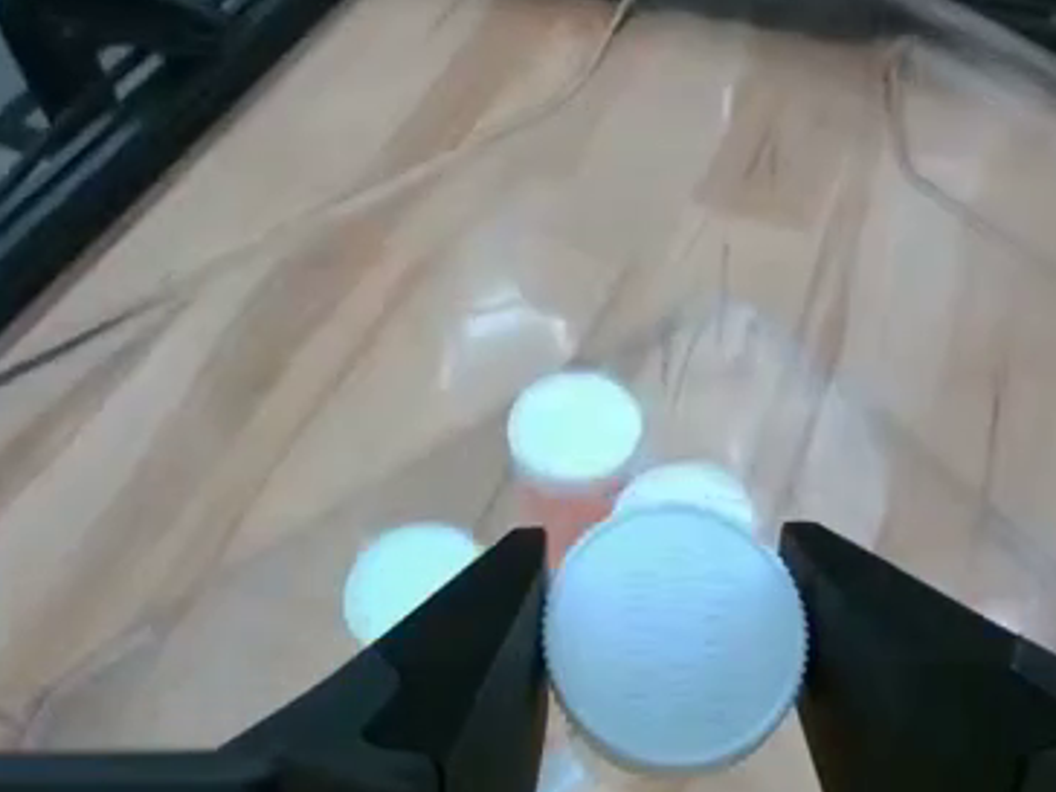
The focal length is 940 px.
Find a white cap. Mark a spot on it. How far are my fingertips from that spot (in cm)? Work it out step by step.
Where the fingertips would meet: at (661, 569), depth ≈ 11.0 cm
White cap: at (671, 636), depth ≈ 9.3 cm
Ahead = object depth - fingertip depth = 9.3 - 11.0 = -1.7 cm
Right of the fingertips ≈ 0.0 cm
Down from the fingertips ≈ 0.4 cm
Straight-line distance = √(ahead² + right² + down²) = √((-1.7)² + 0.0² + 0.4²) = 1.7 cm
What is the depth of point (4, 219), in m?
0.308
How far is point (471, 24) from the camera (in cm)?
38.8
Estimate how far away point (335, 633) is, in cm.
23.1
